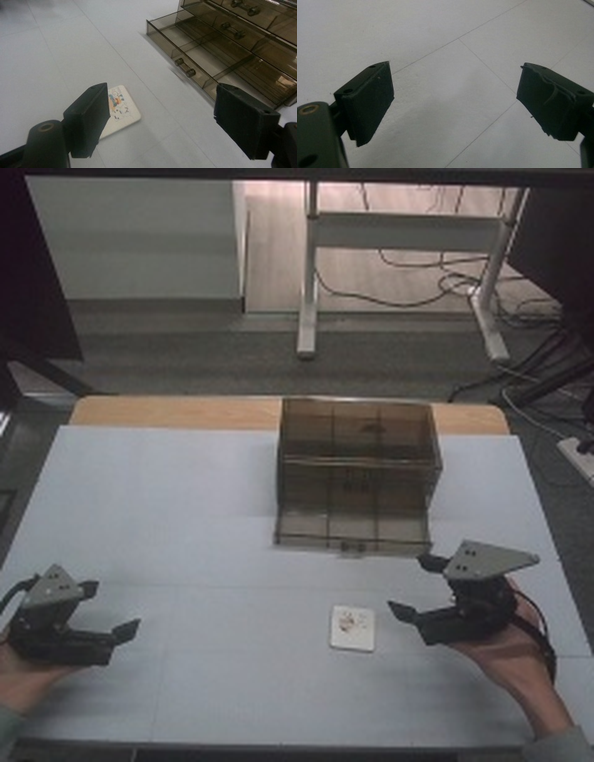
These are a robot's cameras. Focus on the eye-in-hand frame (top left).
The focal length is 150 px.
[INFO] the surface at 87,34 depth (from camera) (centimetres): 28.1
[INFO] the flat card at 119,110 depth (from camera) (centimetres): 18.2
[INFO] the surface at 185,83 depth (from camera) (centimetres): 21.9
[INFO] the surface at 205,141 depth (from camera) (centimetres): 17.0
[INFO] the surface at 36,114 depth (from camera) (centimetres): 18.1
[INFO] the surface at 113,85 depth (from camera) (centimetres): 21.3
